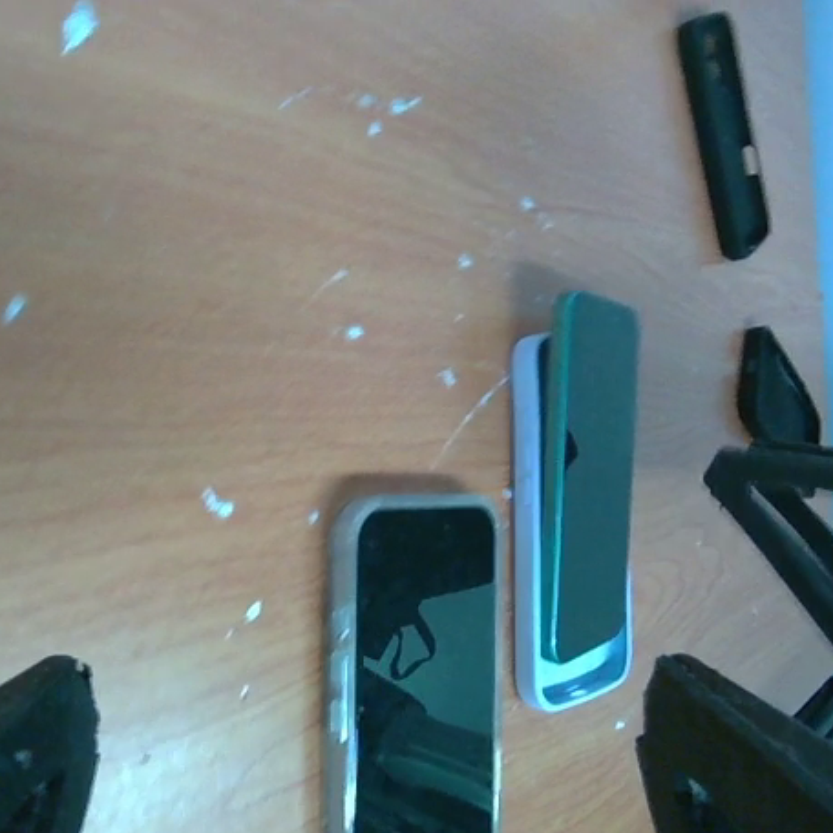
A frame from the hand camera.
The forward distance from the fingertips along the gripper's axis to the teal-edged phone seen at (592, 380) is 20 centimeters.
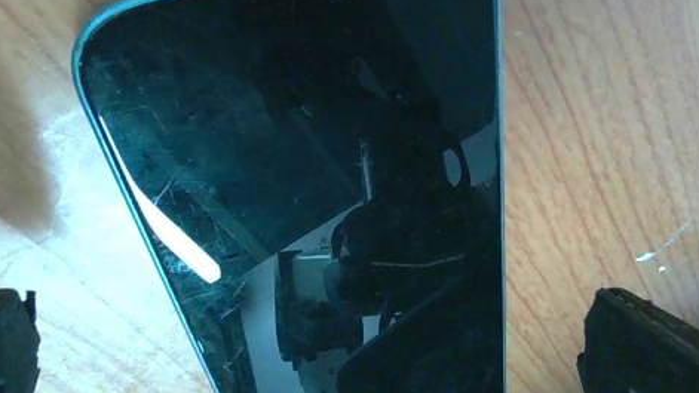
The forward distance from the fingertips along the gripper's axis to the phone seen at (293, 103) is 2 centimeters.
